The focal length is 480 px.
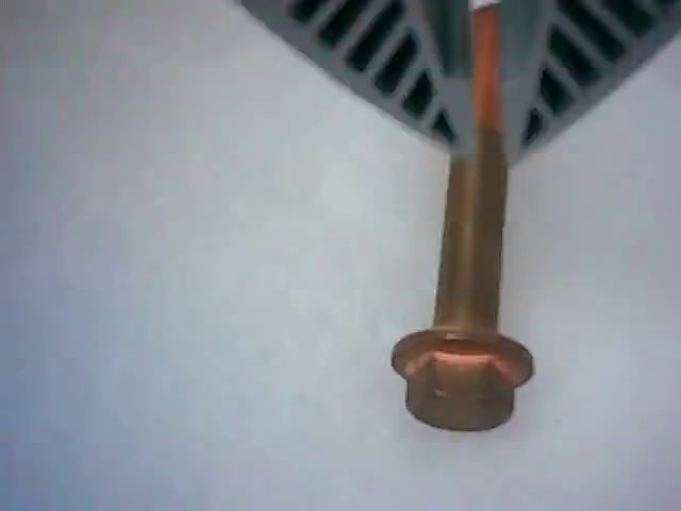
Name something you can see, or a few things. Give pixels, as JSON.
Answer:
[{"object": "white paper sheet", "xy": [193, 298]}, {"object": "copper flange bolt", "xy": [470, 277]}]

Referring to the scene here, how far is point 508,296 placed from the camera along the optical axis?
0.559 feet
